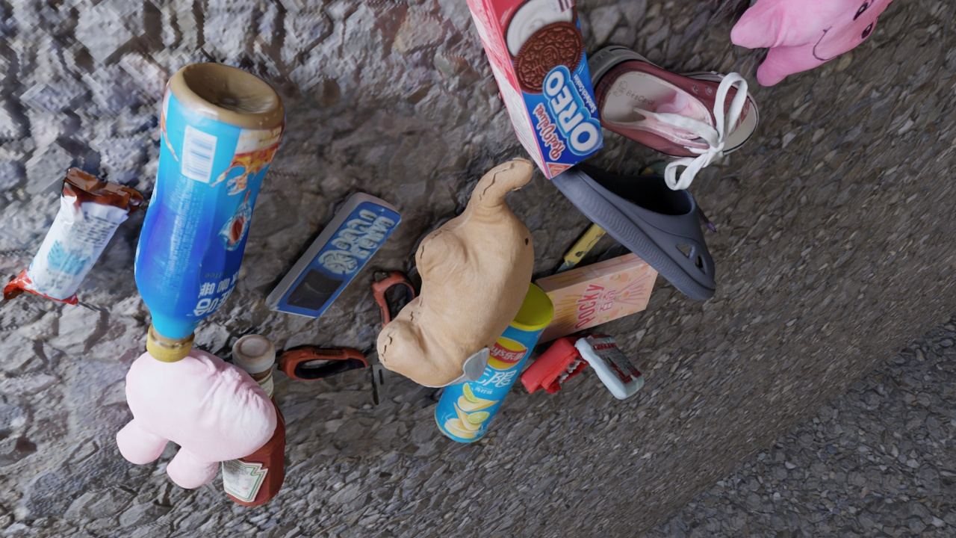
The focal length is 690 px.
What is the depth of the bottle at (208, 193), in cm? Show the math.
Opposite edges: (228, 65), (176, 362)
Physical size across the line of sight: about 19.3 cm
Size in the image = sqrt((228 - 176)^2 + (362 - 65)^2) = 302 px
Distance from the camera = focal length * physical size / size in the image = 690 * 19.3 / 302 = 44.1 cm
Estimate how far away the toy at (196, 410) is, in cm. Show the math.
Opposite edges: (116, 434), (274, 434)
Physical size across the line of sight: about 12.8 cm
Size in the image = 274 - 116 = 158 px
Distance from the camera = focal length * physical size / size in the image = 690 * 12.8 / 158 = 55.9 cm
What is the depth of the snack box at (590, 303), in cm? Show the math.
Opposite edges: (539, 341), (657, 272)
Physical size across the line of sight: about 15.7 cm
Size in the image = sqrt((657 - 539)^2 + (341 - 272)^2) = 137 px
Distance from the camera = focal length * physical size / size in the image = 690 * 15.7 / 137 = 79.1 cm
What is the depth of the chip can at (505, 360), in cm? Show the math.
Opposite edges: (538, 287), (449, 438)
Physical size across the line of sight: about 19.6 cm
Size in the image = sqrt((538 - 449)^2 + (438 - 287)^2) = 175 px
Distance from the camera = focal length * physical size / size in the image = 690 * 19.6 / 175 = 77.3 cm
